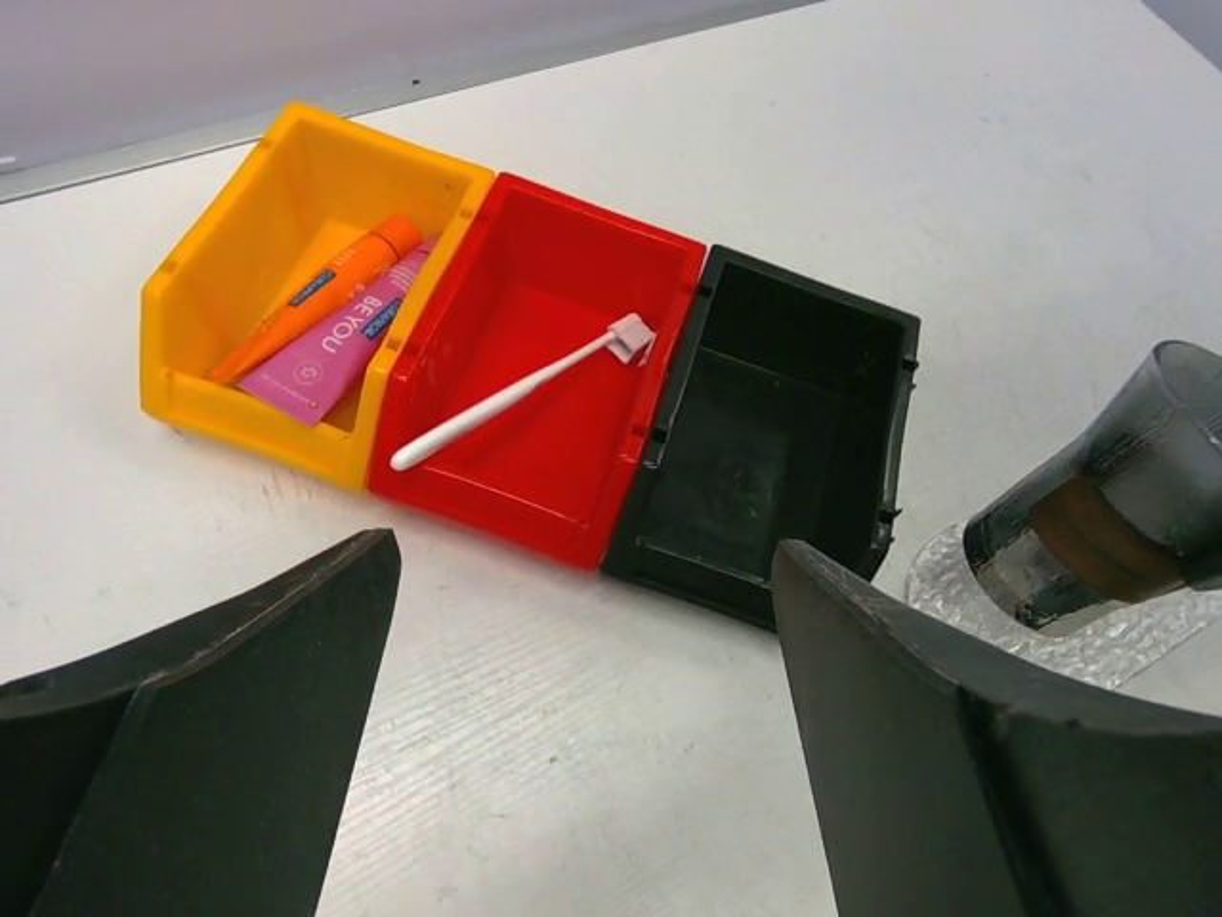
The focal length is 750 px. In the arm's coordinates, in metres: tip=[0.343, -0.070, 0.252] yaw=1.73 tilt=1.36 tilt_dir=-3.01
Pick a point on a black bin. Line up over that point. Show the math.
Black bin: pixel (783, 409)
Where the gripper would land: (532, 726)
Error right in the picture: about 0.139 m
Error up in the picture: about 0.186 m
Picture right, in the arm's axes = (cos(yaw), sin(yaw)) = (cos(1.73), sin(1.73)) = (-0.159, 0.987)
Picture up, in the arm's axes = (-sin(yaw), cos(yaw)) = (-0.987, -0.159)
Move = error right * picture right + error up * picture up = 0.139 * (-0.159, 0.987) + 0.186 * (-0.987, -0.159) = (-0.206, 0.108) m
Goal = tip + move = (0.343, -0.070) + (-0.206, 0.108) = (0.137, 0.038) m
Distance to move = sqrt((-0.206)^2 + 0.108^2) = 0.233 m
Lined up already (within 0.02 m)? 0.233 >= 0.02, so no
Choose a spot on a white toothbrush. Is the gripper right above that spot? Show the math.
White toothbrush: pixel (631, 335)
Where the gripper would land: (532, 726)
Error right in the picture: about 0.044 m
Error up in the picture: about 0.218 m
Picture right, in the arm's axes = (cos(yaw), sin(yaw)) = (cos(1.73), sin(1.73)) = (-0.159, 0.987)
Picture up, in the arm's axes = (-sin(yaw), cos(yaw)) = (-0.987, -0.159)
Move = error right * picture right + error up * picture up = 0.044 * (-0.159, 0.987) + 0.218 * (-0.987, -0.159) = (-0.222, 0.009) m
Goal = tip + move = (0.343, -0.070) + (-0.222, 0.009) = (0.121, -0.061) m
Distance to move = sqrt((-0.222)^2 + 0.009^2) = 0.222 m
Lined up (within 0.02 m)? 0.222 >= 0.02, so no
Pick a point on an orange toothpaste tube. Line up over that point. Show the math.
Orange toothpaste tube: pixel (396, 234)
Where the gripper would land: (532, 726)
Error right in the picture: about -0.096 m
Error up in the picture: about 0.260 m
Picture right, in the arm's axes = (cos(yaw), sin(yaw)) = (cos(1.73), sin(1.73)) = (-0.159, 0.987)
Picture up, in the arm's axes = (-sin(yaw), cos(yaw)) = (-0.987, -0.159)
Move = error right * picture right + error up * picture up = -0.096 * (-0.159, 0.987) + 0.260 * (-0.987, -0.159) = (-0.241, -0.136) m
Goal = tip + move = (0.343, -0.070) + (-0.241, -0.136) = (0.102, -0.206) m
Distance to move = sqrt((-0.241)^2 + (-0.136)^2) = 0.277 m
Lined up already (within 0.02 m)? 0.277 >= 0.02, so no
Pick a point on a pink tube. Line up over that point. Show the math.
Pink tube: pixel (308, 377)
Where the gripper would land: (532, 726)
Error right in the picture: about -0.123 m
Error up in the picture: about 0.154 m
Picture right, in the arm's axes = (cos(yaw), sin(yaw)) = (cos(1.73), sin(1.73)) = (-0.159, 0.987)
Picture up, in the arm's axes = (-sin(yaw), cos(yaw)) = (-0.987, -0.159)
Move = error right * picture right + error up * picture up = -0.123 * (-0.159, 0.987) + 0.154 * (-0.987, -0.159) = (-0.132, -0.146) m
Goal = tip + move = (0.343, -0.070) + (-0.132, -0.146) = (0.211, -0.216) m
Distance to move = sqrt((-0.132)^2 + (-0.146)^2) = 0.197 m
Lined up already (within 0.02 m)? 0.197 >= 0.02, so no
